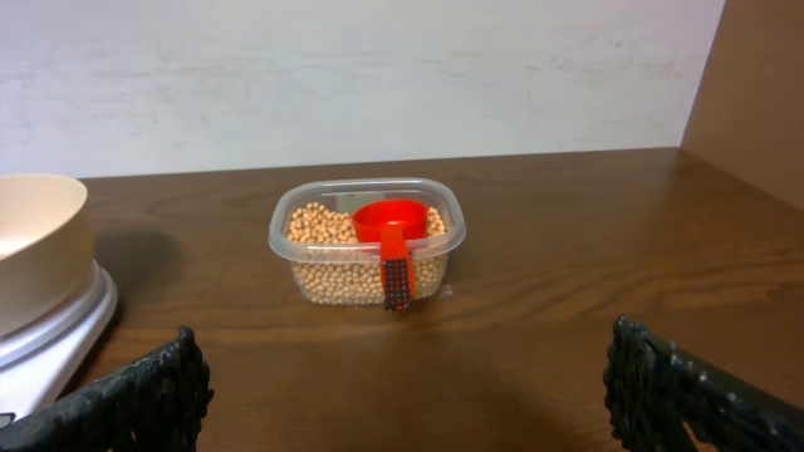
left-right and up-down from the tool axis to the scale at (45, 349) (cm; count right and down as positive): (-24.5, 12.5)
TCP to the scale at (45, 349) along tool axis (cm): 14.5
